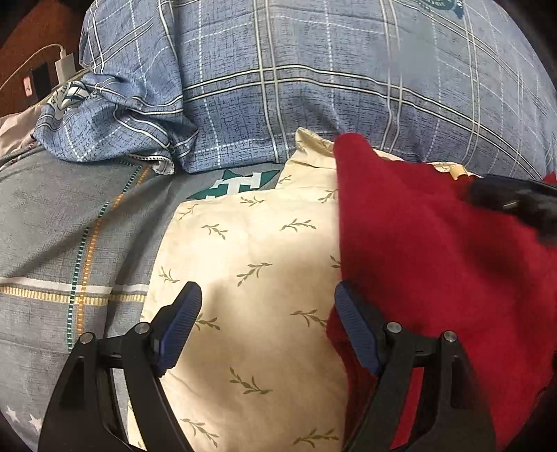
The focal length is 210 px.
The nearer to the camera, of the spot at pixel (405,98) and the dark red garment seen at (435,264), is the dark red garment seen at (435,264).
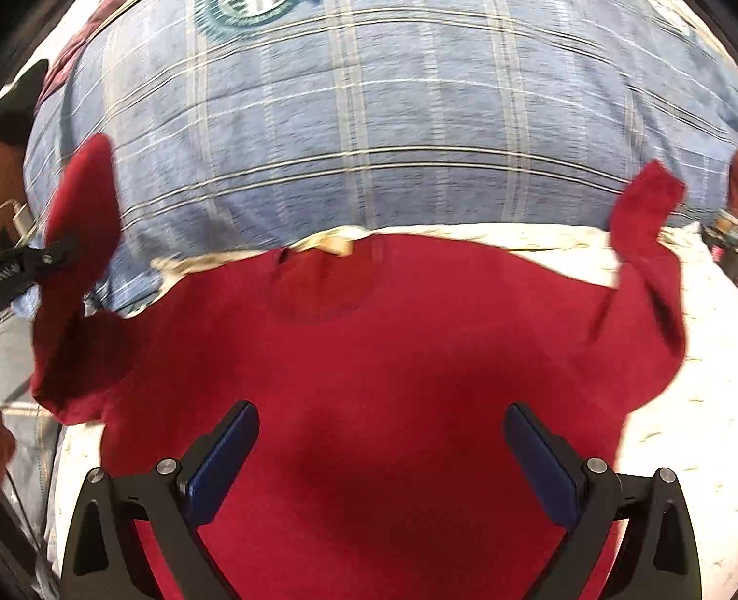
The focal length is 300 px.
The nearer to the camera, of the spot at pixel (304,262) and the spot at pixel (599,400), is the spot at pixel (599,400).
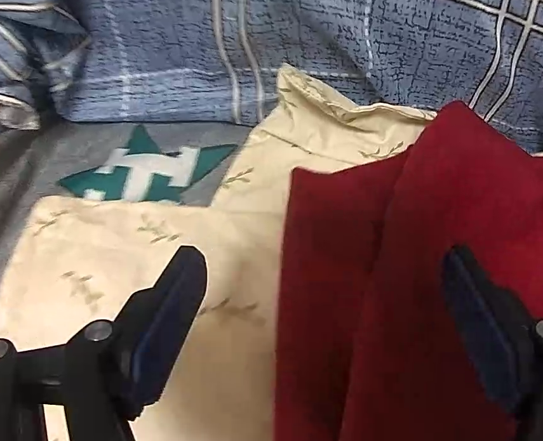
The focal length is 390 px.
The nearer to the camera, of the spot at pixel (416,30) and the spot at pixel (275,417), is the spot at pixel (275,417).
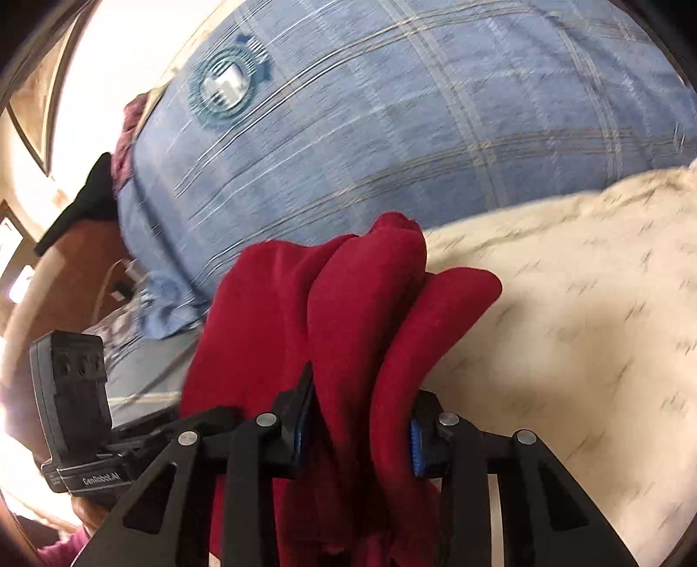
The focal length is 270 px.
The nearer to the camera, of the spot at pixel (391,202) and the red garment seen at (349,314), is the red garment seen at (349,314).
